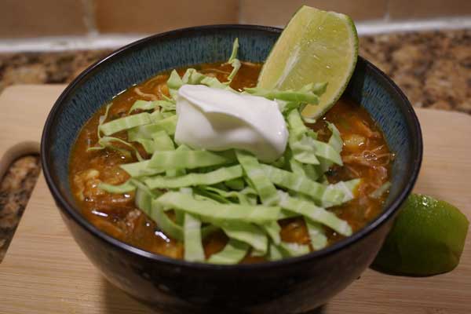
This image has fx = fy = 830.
the sour cream dollop long side (centimeters) = 4.4
nearer to lens (the sour cream dollop / the lime wedge at column 313, row 56) = sour cream dollop
